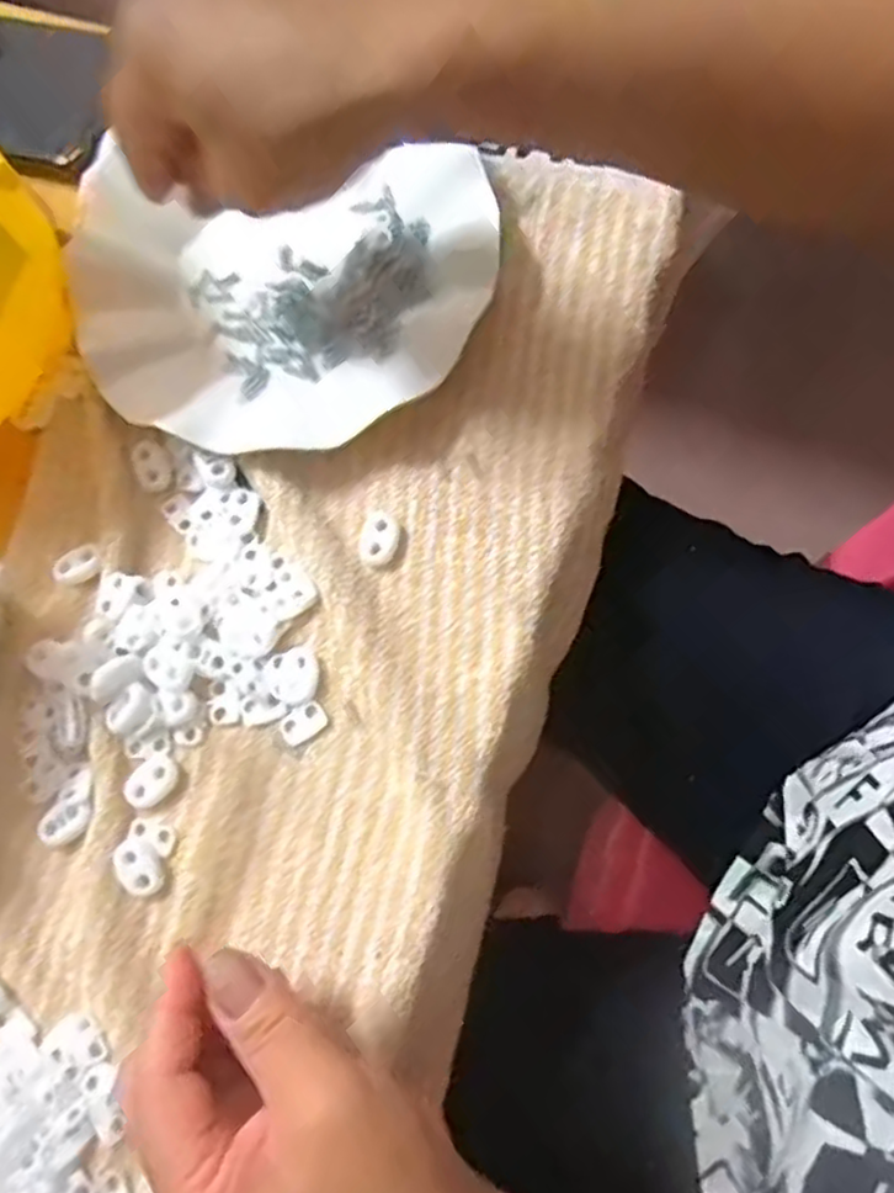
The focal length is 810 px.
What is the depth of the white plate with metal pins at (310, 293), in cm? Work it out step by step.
Opposite edges: (68, 282), (496, 282)
True span ≈ 18.8 cm
Apparent span = 496 − 68 = 428 px
Distance = focal length × true span / apparent span = 810 × 18.8 / 428 = 35.6 cm
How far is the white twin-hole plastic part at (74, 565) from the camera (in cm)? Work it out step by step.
Opposite edges: (52, 566), (102, 566)
True span ≈ 2.1 cm
Apparent span = 102 − 52 = 50 px
Distance = focal length × true span / apparent span = 810 × 2.1 / 50 = 34.0 cm
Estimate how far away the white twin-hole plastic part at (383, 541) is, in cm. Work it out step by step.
Opposite edges: (380, 512), (380, 569)
True span ≈ 2.3 cm
Apparent span = 569 − 512 = 57 px
Distance = focal length × true span / apparent span = 810 × 2.3 / 57 = 32.7 cm
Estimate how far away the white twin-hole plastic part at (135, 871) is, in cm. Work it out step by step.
Opposite edges: (139, 838), (139, 898)
True span ≈ 2.3 cm
Apparent span = 898 − 838 = 60 px
Distance = focal length × true span / apparent span = 810 × 2.3 / 60 = 31.0 cm
